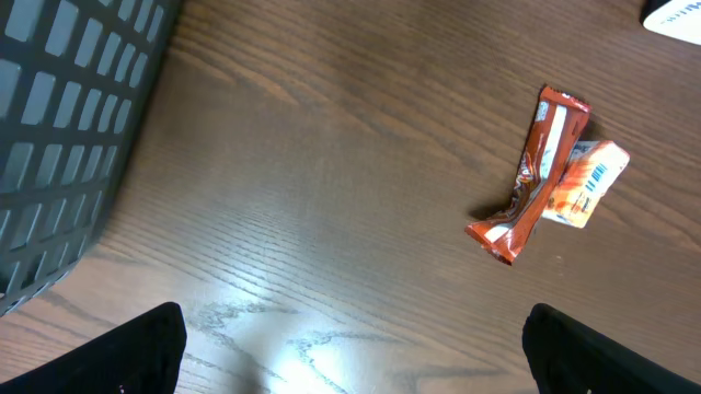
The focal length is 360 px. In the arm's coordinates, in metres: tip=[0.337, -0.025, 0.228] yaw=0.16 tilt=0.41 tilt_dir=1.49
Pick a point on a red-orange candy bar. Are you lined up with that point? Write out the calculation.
Red-orange candy bar: at (502, 233)
Spot straight below the gripper: (325, 218)
Error right in the image ~ 0.154 m
Error up in the image ~ -0.010 m
Image right, in the arm's axes = (cos(yaw), sin(yaw)) = (cos(0.16), sin(0.16)) = (0.987, 0.159)
Image up, in the arm's axes = (-sin(yaw), cos(yaw)) = (-0.159, 0.987)
Move = error right * image right + error up * image up = 0.154 * (0.987, 0.159) + (-0.010) * (-0.159, 0.987) = (0.154, 0.015) m
Target = tip + move = (0.337, -0.025) + (0.154, 0.015) = (0.491, -0.010) m
Distance to move = sqrt(0.154**2 + 0.015**2) = 0.155 m
Lined up (within 0.02 m)? 0.155 >= 0.02, so no
